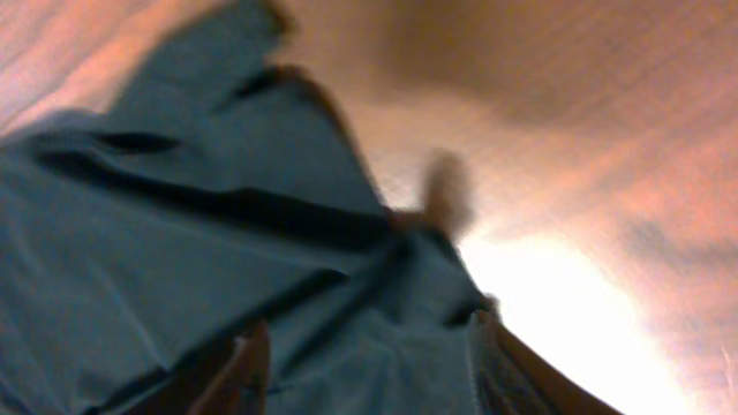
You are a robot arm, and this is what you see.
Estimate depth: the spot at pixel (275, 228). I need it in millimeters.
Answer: Roughly 197 millimeters from the viewpoint.
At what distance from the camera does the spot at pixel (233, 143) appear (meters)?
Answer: I'd say 0.189 meters.
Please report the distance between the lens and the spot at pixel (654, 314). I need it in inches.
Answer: Somewhere near 6.3 inches.
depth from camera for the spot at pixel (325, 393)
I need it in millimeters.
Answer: Roughly 218 millimeters.
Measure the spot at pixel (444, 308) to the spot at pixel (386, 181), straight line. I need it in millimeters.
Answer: About 68 millimeters apart.
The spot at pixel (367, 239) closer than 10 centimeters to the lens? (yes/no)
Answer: No.
